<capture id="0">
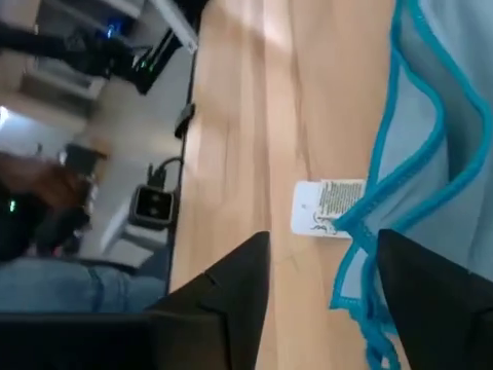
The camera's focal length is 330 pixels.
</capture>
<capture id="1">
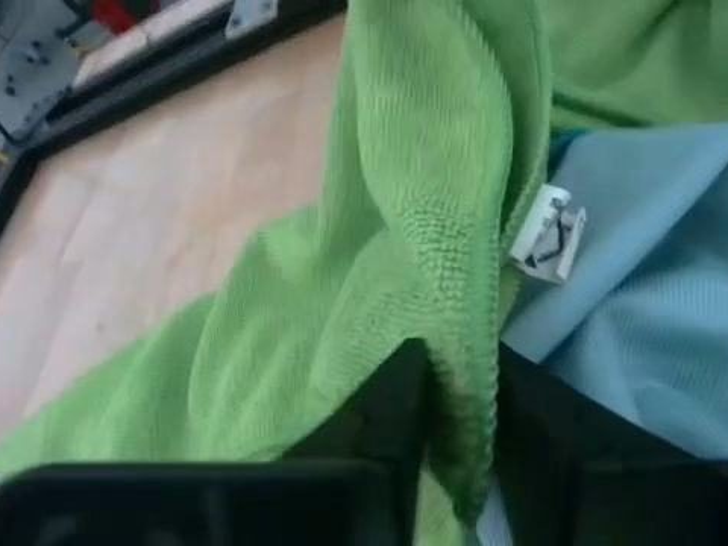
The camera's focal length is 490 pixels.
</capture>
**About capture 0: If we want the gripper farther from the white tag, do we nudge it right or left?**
left

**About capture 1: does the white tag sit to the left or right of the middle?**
right

